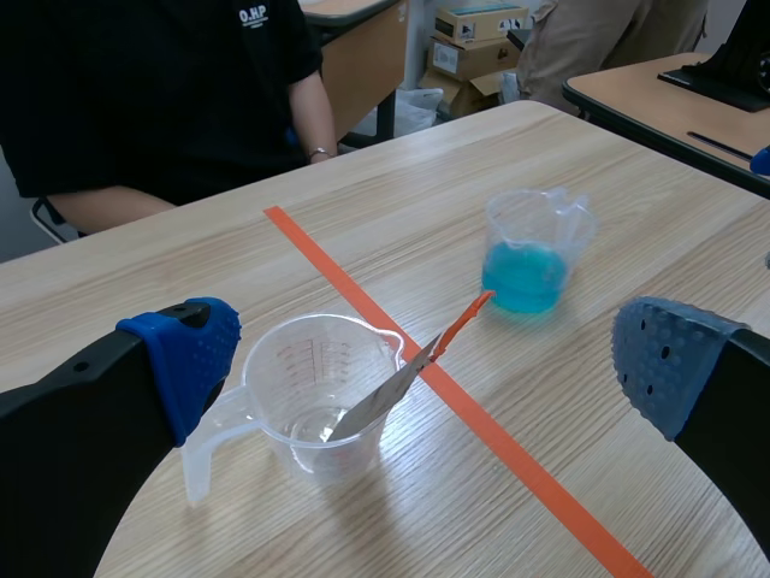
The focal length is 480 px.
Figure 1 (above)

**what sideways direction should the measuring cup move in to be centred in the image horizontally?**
left

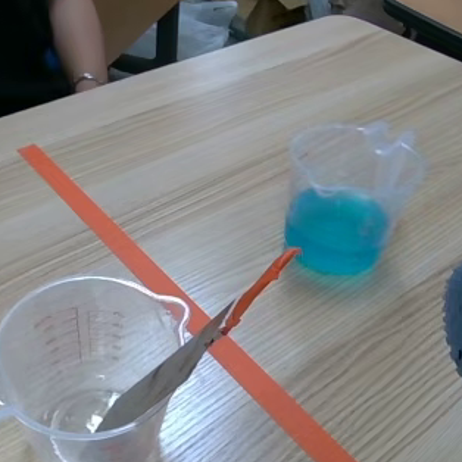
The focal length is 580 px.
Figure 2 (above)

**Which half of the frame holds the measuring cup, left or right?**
right

